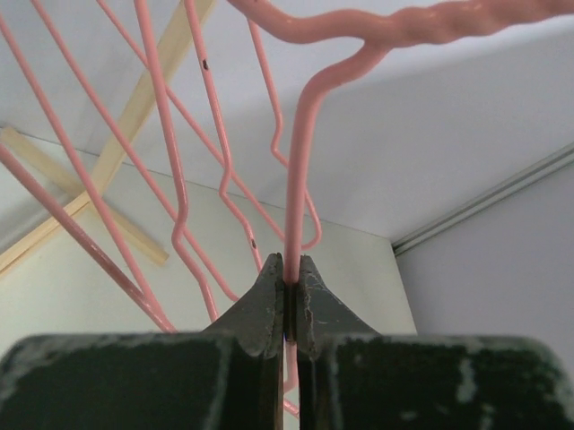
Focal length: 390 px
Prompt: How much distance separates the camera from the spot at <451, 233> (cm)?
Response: 93.0

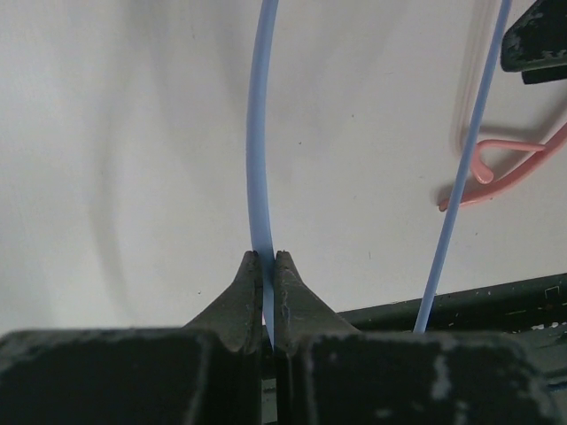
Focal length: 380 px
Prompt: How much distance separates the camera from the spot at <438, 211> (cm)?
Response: 26.8

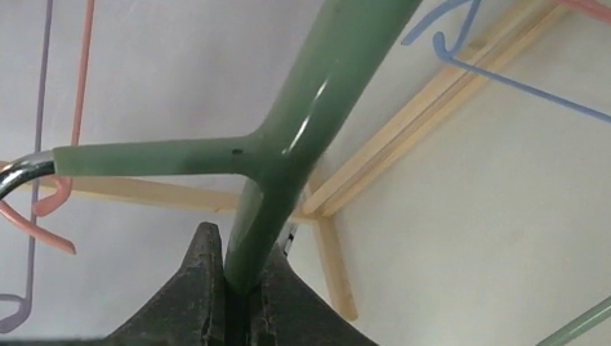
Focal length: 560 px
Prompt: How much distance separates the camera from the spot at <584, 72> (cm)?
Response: 45.7

